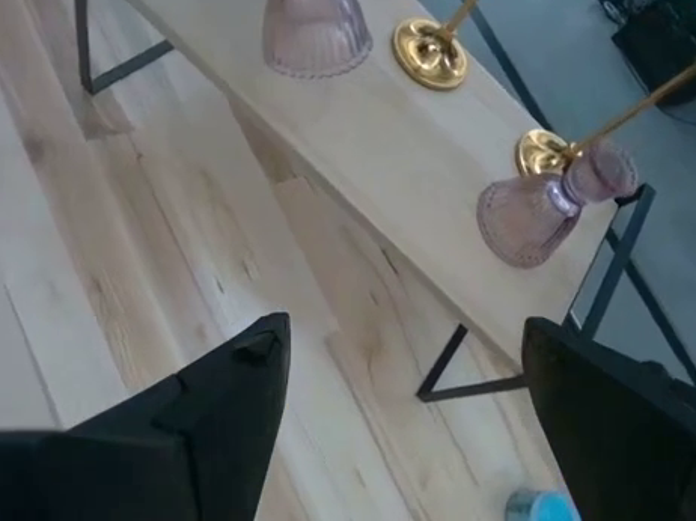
The gold candlestick at column 430, row 51 - right of the hand or not? Reply YES or NO. -> YES
Would a 6 in advance of the TCP along its approach vector fall short of the gold candlestick at column 430, row 51? Reply YES or NO. -> YES
